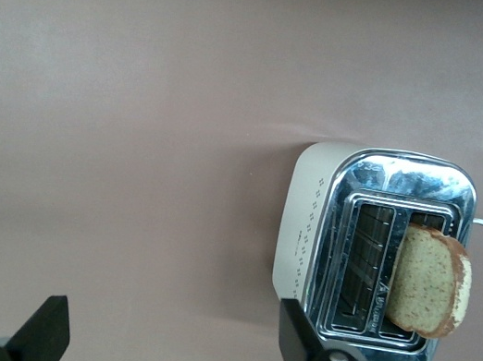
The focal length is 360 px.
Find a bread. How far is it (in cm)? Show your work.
Location: (430, 278)
Edge pixels: (418, 335), (445, 236)
Size in pixels = sqrt((445 - 418)^2 + (335 - 236)^2) = 103 px
Actual size ≈ 10.3 cm
Depth = focal length * actual size / size in pixels = 360 * 10.3 / 103 = 36.0 cm
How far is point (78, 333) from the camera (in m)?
0.577
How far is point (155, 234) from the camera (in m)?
0.552
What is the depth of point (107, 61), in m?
0.517
